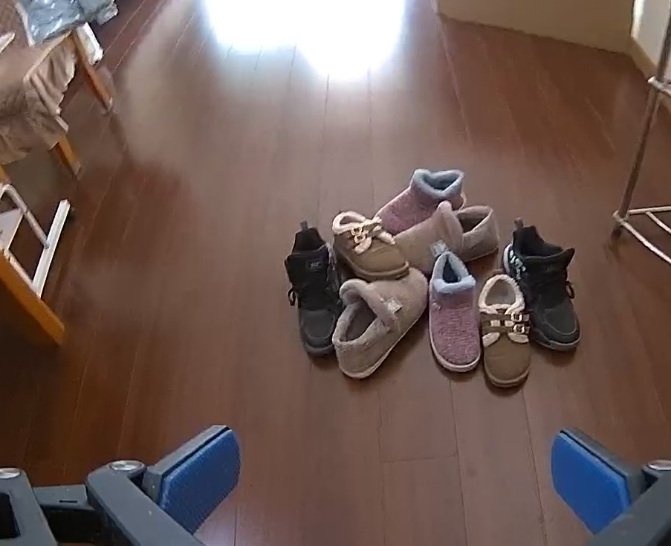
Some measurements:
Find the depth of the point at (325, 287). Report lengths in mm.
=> 1161 millimetres.
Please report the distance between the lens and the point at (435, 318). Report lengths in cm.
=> 112.4 centimetres.
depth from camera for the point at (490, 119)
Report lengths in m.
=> 1.607 metres.
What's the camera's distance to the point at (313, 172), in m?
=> 1.555 metres.
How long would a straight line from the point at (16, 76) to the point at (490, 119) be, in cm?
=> 150.6 centimetres.
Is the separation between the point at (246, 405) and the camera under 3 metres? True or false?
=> True.
